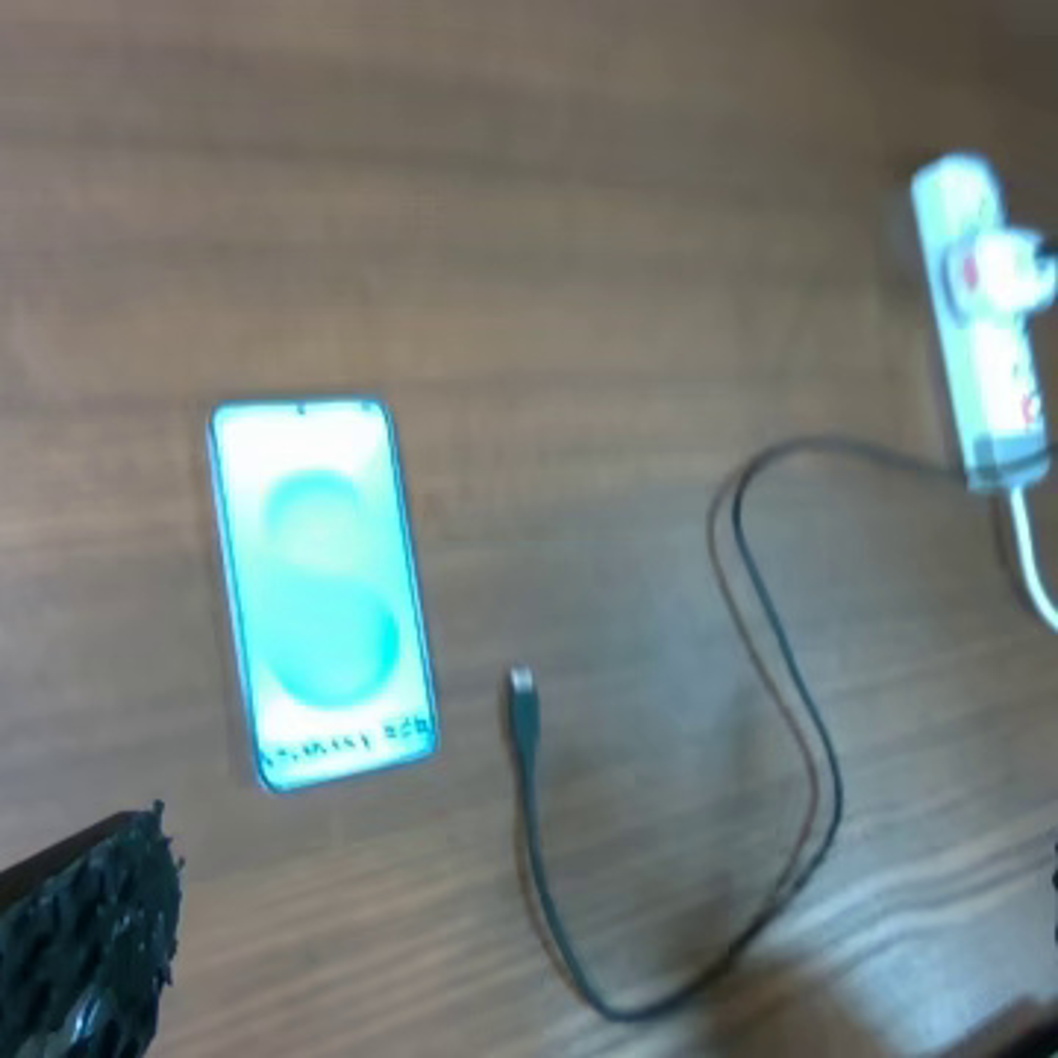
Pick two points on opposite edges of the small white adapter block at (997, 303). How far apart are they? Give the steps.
Real size ≈ 20.9 cm
Edges: (970, 156), (1031, 482)
Size in the image = √((1031 − 970)² + (482 − 156)²) = 332 px
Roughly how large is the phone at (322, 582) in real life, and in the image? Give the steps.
Real size ≈ 14.8 cm
Edges: (299, 400), (347, 773)
Size in the image = √((347 − 299)² + (773 − 400)²) = 376 px
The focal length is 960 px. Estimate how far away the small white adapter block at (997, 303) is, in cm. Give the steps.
Depth = focal length × real size ÷ size in the image = 960 × 20.9 ÷ 332 = 60.4 cm
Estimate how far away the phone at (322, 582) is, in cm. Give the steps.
Depth = focal length × real size ÷ size in the image = 960 × 14.8 ÷ 376 = 37.8 cm
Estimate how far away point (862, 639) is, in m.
0.527
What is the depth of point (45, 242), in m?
0.347
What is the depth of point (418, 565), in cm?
40.1
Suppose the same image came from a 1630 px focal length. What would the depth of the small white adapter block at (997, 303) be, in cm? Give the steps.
Depth = focal length × real size ÷ size in the image = 1630 × 20.9 ÷ 332 = 102.6 cm
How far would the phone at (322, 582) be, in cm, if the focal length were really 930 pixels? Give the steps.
Depth = focal length × real size ÷ size in the image = 930 × 14.8 ÷ 376 = 36.6 cm
